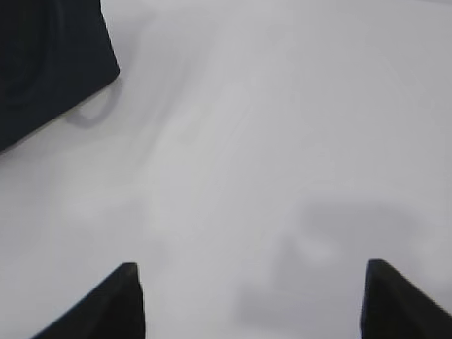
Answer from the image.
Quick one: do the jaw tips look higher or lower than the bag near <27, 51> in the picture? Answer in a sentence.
In the picture, the jaw tips appear lower than the bag near <27, 51>.

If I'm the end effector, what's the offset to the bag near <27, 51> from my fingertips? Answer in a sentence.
It needs 18.8 cm to the left, 1.3 cm up and 33.7 cm forward.

